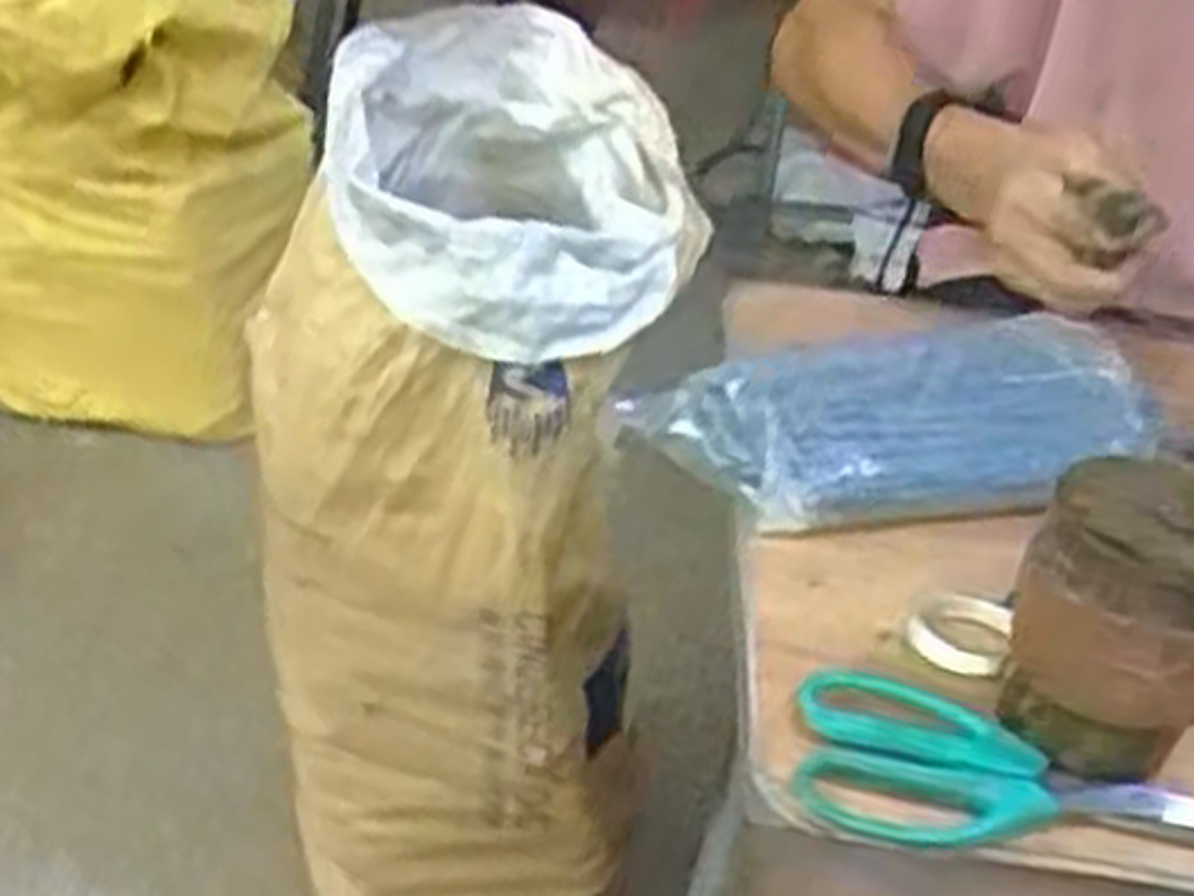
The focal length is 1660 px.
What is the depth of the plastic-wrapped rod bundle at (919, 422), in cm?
82.5
